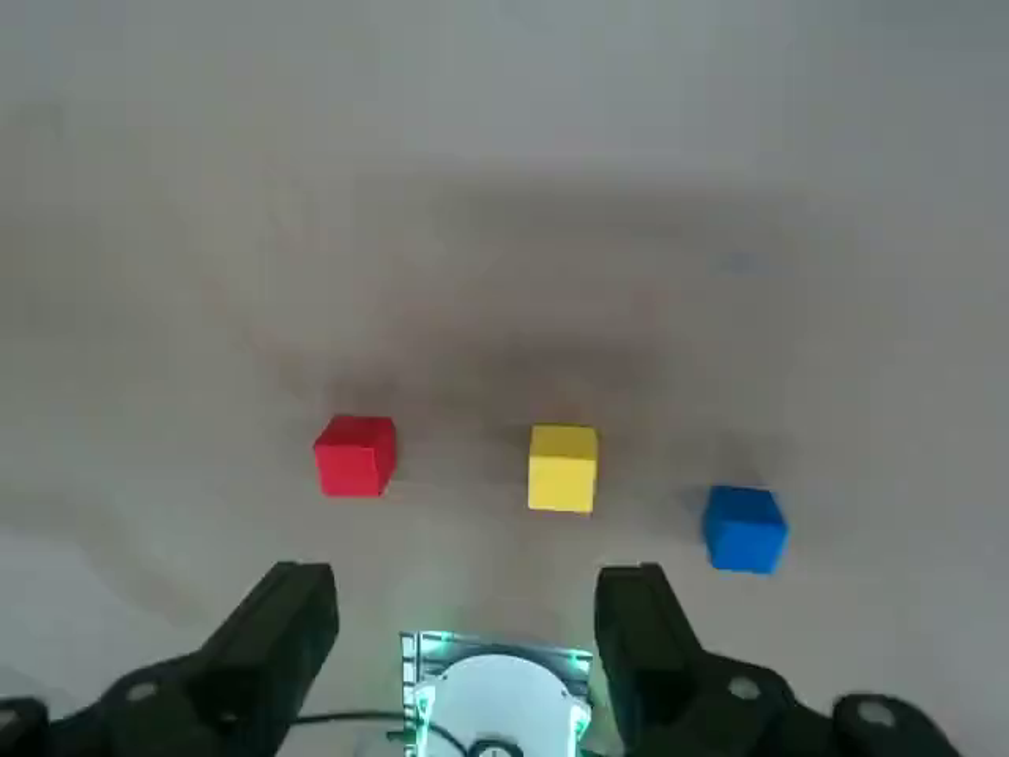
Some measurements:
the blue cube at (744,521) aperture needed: 0.063 metres
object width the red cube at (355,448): 0.065 metres
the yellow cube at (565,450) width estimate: 0.048 metres
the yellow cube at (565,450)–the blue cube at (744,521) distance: 0.150 metres
